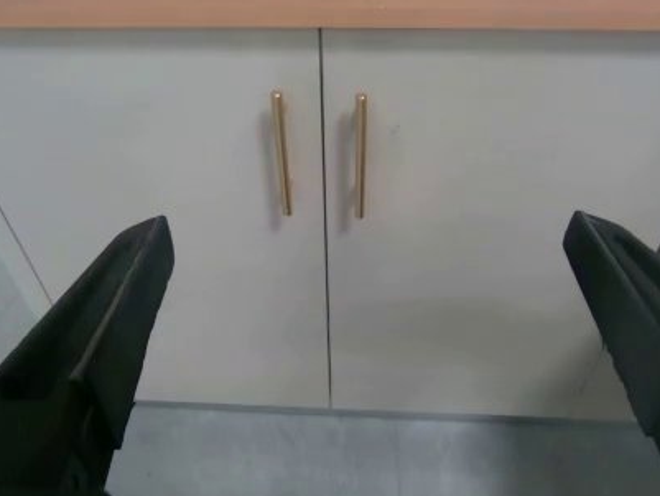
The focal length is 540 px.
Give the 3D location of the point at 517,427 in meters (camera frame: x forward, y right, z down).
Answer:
(1.050, 0.372, 0.356)

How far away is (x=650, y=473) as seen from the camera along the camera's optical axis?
96.8 cm

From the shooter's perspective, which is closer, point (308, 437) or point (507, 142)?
point (507, 142)

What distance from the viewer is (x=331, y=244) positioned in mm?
692

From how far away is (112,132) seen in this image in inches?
23.20

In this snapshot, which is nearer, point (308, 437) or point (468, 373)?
point (468, 373)

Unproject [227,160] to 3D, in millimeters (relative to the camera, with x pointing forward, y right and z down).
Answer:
(607, -115, -98)

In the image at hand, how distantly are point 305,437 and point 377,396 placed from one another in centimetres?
21.2

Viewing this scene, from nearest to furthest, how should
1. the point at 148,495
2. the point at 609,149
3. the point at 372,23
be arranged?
1. the point at 372,23
2. the point at 609,149
3. the point at 148,495

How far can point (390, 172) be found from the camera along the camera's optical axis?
605 mm

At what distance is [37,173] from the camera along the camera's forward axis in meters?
0.636

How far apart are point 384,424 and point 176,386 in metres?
0.415

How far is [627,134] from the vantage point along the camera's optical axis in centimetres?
55.5

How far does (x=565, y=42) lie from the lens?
0.489 meters

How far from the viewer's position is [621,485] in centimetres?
95.9

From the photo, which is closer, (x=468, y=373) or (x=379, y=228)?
(x=379, y=228)

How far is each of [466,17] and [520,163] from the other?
0.587 ft

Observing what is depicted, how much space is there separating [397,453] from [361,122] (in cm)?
72.1

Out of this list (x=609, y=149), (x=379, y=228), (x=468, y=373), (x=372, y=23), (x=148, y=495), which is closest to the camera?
(x=372, y=23)

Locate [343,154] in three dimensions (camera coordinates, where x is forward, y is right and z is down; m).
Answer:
(0.594, 0.014, -0.103)

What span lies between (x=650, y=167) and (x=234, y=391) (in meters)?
0.725

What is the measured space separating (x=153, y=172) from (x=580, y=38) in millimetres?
465

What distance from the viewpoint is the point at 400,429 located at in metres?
1.060
